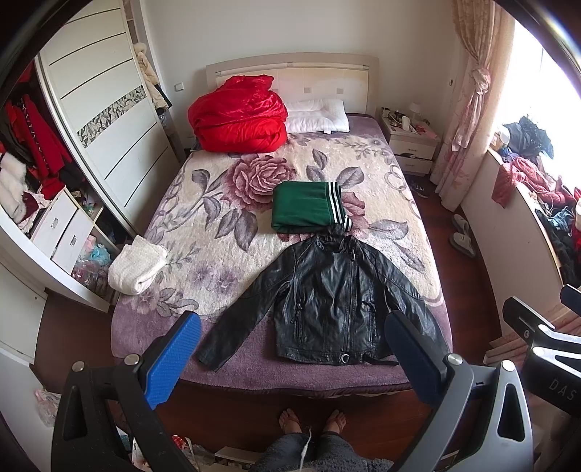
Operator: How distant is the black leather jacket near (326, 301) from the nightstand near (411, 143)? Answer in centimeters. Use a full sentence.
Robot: A straight line from the nightstand near (411, 143) to the black leather jacket near (326, 301) would be 160.5 cm long.
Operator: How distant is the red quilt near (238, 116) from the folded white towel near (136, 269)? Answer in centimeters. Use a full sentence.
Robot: A straight line from the folded white towel near (136, 269) to the red quilt near (238, 116) would be 106.2 cm long.
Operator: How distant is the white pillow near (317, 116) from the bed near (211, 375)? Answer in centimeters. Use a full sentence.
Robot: A straight line from the bed near (211, 375) to the white pillow near (317, 116) would be 175.3 cm long.
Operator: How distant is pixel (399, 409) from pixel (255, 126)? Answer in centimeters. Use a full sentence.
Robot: A straight line from pixel (255, 126) to pixel (399, 409) would be 185.2 cm long.
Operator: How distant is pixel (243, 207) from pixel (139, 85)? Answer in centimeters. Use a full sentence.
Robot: A straight line from pixel (139, 85) to pixel (243, 207) would be 158.9 cm long.
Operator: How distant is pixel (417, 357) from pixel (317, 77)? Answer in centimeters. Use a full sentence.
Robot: A straight line from pixel (317, 77) to pixel (417, 357) would be 197.5 cm long.
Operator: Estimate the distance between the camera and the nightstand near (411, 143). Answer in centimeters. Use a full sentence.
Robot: From where the picture was taken, the nightstand near (411, 143) is about 154.8 cm away.
